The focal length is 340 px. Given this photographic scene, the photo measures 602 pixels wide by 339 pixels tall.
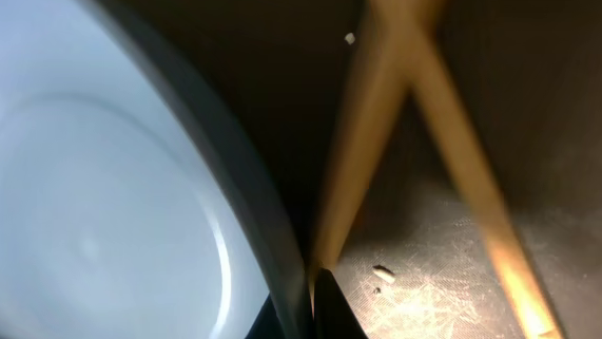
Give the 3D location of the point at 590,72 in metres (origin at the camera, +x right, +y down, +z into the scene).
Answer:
(0.061, -0.020, 0.072)

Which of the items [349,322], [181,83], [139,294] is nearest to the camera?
[349,322]

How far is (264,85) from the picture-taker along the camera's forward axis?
9.2 centimetres

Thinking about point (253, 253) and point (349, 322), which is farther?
point (253, 253)

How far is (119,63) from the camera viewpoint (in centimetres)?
10.2

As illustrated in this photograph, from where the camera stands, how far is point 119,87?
105 millimetres

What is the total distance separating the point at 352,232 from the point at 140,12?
8.7cm

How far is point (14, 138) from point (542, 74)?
16.7cm

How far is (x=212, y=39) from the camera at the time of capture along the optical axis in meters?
0.09

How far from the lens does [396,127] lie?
3.42 inches

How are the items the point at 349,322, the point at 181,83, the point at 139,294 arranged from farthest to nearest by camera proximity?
the point at 139,294
the point at 181,83
the point at 349,322

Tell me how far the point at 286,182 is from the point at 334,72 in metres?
0.03

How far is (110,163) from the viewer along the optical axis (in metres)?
0.12

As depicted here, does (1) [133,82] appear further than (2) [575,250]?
Yes

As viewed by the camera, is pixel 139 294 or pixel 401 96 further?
pixel 139 294

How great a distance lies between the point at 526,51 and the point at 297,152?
0.191 ft

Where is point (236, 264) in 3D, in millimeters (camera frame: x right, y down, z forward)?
(-21, 31, 111)

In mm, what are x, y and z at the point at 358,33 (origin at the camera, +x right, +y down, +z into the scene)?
(14, -33, 83)

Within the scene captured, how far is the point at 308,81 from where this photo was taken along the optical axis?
89mm

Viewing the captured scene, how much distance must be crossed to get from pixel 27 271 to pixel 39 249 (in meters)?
0.01

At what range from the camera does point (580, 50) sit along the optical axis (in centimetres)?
7.2

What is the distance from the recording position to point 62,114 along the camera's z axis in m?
0.12

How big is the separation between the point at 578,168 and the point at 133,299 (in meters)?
0.15
